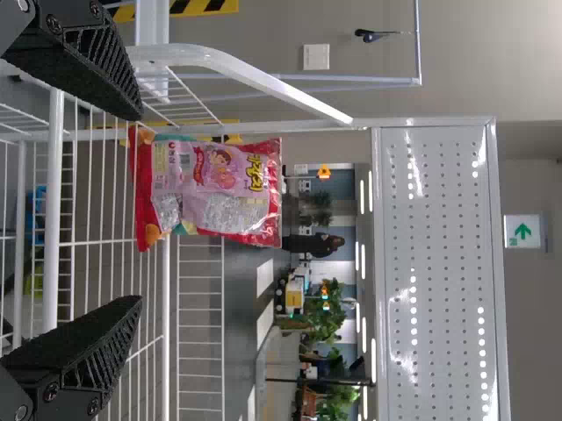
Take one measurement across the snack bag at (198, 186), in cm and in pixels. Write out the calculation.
True span ≈ 20.4 cm
Opposite edges: (137, 189), (276, 184)
Span in the image = √((276 - 137)² + (189 - 184)²) = 139 px
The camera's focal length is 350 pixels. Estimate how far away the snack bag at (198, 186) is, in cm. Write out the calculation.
Distance from the camera = focal length × true span / span in the image = 350 × 20.4 / 139 = 51.4 cm
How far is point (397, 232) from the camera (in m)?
0.54
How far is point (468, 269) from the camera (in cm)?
52.6
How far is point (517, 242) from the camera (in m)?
2.31
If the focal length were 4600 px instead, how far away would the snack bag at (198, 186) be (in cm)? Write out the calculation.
Distance from the camera = focal length × true span / span in the image = 4600 × 20.4 / 139 = 675.1 cm
